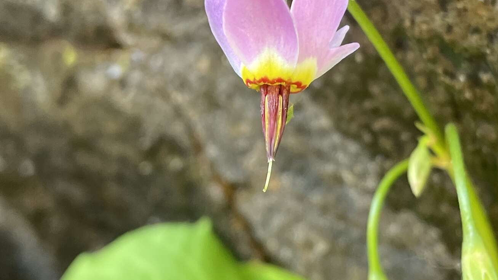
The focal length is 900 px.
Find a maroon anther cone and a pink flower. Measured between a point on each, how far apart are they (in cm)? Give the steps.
Maroon anther cone: at (273, 118), depth ≈ 8.7 cm
Pink flower: at (276, 27), depth ≈ 7.9 cm
Difference in the image plane ≈ 0.9 cm
Depth difference = 8.7 - 7.9 = 0.8 cm
Distance = √(difference in the image plane² + depth difference²) = √(0.9² + 0.8²) = 1.2 cm
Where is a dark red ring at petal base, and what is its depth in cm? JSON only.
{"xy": [274, 82], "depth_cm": 8.5}
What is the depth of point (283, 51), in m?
0.08
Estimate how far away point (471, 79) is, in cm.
11.9
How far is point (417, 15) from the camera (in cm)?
11.8
